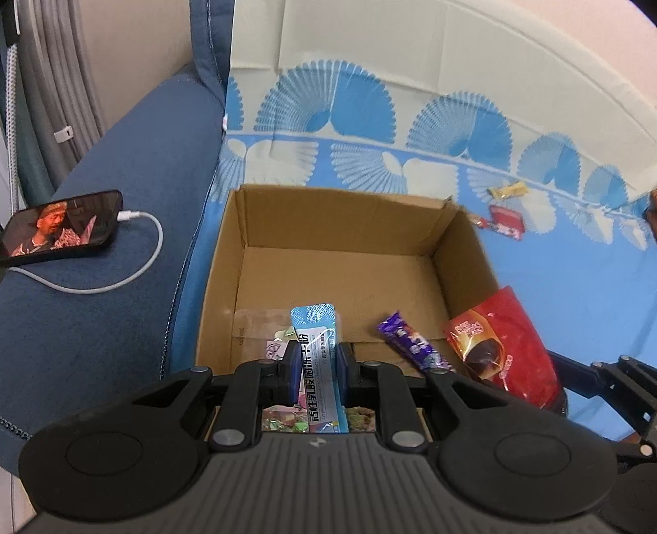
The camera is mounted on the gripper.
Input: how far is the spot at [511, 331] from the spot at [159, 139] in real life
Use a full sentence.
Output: Taking depth into account, the spot at [159, 139] and the spot at [511, 331] are 44.9 cm apart.
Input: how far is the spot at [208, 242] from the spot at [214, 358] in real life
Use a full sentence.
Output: Taking depth into account, the spot at [214, 358] and the spot at [208, 242] are 22.6 cm apart.
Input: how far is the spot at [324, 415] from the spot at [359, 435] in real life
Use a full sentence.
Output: Taking depth into account, the spot at [359, 435] and the spot at [324, 415] are 9.4 cm apart.
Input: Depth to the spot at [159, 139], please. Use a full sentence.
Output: From where the picture was taken, the spot at [159, 139] is about 35.1 cm away.
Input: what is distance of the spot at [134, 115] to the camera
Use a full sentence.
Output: The spot at [134, 115] sits 37.5 cm from the camera.
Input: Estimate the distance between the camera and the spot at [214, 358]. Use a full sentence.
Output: Looking through the camera, the spot at [214, 358] is about 24.5 cm away.
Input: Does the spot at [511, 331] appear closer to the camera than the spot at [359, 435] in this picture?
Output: Nope
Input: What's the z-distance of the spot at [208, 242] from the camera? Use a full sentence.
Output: From where the picture was taken, the spot at [208, 242] is about 42.3 cm away.
